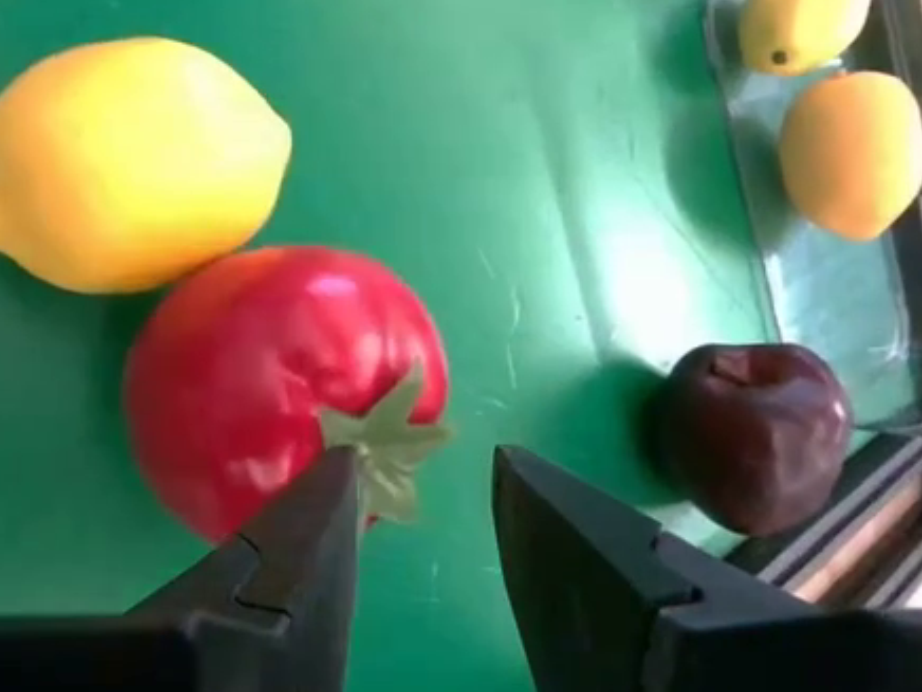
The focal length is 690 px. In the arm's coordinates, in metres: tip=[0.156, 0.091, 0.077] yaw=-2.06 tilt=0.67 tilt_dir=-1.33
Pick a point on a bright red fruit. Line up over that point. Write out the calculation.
Bright red fruit: pixel (286, 365)
Where the gripper would land: (243, 447)
Error right in the picture ≈ -0.013 m, after correcting for the viewing angle (in raw pixels, the point is right of the landing spot)
Error up in the picture ≈ 0.019 m
Picture right, in the arm's axes = (cos(yaw), sin(yaw)) = (cos(-2.06), sin(-2.06)) = (-0.470, -0.883)
Picture up, in the arm's axes = (-sin(yaw), cos(yaw)) = (0.883, -0.470)
Move = error right · picture right + error up · picture up = -0.013 · (-0.470, -0.883) + 0.019 · (0.883, -0.470) = (0.023, 0.003) m
Goal = tip + move = (0.156, 0.091) + (0.023, 0.003) = (0.179, 0.094) m
Length of the move = √(0.023² + 0.003²) = 0.023 m
Lined up already (within 0.02 m)? 0.023 ≥ 0.02, so no
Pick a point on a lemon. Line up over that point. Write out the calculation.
Lemon: pixel (132, 140)
Where the gripper would land: (243, 447)
Error right in the picture ≈ -0.040 m
Error up in the picture ≈ 0.061 m
Picture right, in the arm's axes = (cos(yaw), sin(yaw)) = (cos(-2.06), sin(-2.06)) = (-0.470, -0.883)
Picture up, in the arm's axes = (-sin(yaw), cos(yaw)) = (0.883, -0.470)
Move = error right · picture right + error up · picture up = -0.040 · (-0.470, -0.883) + 0.061 · (0.883, -0.470) = (0.073, 0.007) m
Goal = tip + move = (0.156, 0.091) + (0.073, 0.007) = (0.229, 0.098) m
Length of the move = √(0.073² + 0.007²) = 0.073 m
Lined up already (within 0.02 m)? 0.073 ≥ 0.02, so no
